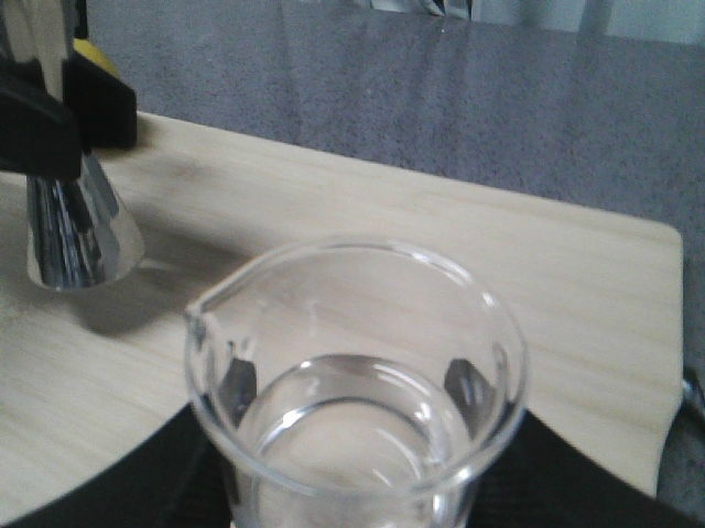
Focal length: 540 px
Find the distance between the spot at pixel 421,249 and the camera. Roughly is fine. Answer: 24 cm.
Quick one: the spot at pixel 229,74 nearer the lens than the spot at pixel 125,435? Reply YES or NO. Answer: NO.
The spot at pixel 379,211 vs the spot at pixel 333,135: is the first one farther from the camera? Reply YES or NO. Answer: NO.
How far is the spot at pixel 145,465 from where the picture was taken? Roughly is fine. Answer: 7 cm.
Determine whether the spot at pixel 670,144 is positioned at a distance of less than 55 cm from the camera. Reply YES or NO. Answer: YES.
